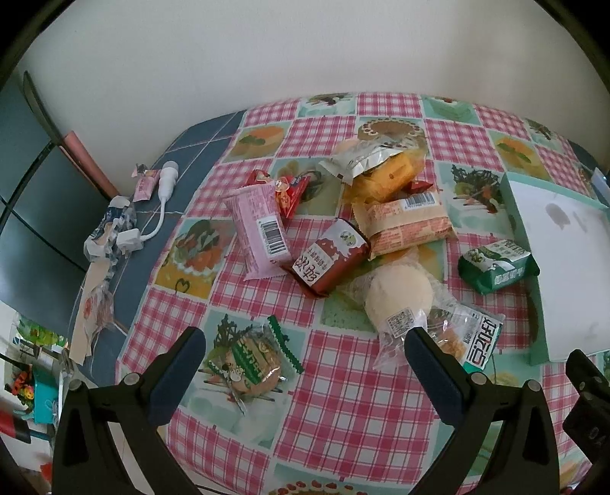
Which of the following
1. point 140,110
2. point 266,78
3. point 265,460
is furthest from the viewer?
point 140,110

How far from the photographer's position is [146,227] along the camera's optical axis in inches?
14.57

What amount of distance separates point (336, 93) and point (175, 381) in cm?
58.6

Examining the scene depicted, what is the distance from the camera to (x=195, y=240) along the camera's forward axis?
310mm

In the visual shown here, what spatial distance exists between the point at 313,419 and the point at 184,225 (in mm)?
324

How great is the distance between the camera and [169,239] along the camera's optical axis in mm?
330

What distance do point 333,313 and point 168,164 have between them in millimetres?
452

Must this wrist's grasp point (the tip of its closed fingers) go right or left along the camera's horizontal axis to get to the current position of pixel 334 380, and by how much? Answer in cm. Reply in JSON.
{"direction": "right", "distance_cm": 2.6}

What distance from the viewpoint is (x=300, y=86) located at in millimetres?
447

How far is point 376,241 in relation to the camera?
217mm

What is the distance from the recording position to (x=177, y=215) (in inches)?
14.00

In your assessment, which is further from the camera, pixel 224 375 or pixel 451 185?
pixel 451 185

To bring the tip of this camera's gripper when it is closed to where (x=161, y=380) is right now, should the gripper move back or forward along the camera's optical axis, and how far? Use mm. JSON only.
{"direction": "back", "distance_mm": 68}

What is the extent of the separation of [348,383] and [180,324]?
7.85 inches

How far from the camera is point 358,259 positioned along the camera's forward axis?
0.669 feet

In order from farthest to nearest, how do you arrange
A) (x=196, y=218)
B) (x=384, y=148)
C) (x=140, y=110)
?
(x=140, y=110), (x=196, y=218), (x=384, y=148)

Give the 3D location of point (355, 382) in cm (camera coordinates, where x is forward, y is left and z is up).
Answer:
(17.5, -4.3, -10.1)

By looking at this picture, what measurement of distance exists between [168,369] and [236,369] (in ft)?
0.42

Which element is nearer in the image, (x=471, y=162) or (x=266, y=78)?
(x=471, y=162)

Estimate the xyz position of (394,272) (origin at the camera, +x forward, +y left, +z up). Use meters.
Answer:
(0.175, -0.071, -0.008)

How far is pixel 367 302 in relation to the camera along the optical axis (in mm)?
184

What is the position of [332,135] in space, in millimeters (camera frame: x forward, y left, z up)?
(353, -48, 213)

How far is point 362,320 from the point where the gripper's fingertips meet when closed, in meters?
0.09

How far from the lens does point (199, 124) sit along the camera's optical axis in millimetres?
586

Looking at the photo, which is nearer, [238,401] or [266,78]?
[238,401]

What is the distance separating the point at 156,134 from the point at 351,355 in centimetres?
95.2

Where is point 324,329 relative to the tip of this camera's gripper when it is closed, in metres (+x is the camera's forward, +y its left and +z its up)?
(0.075, -0.019, -0.027)
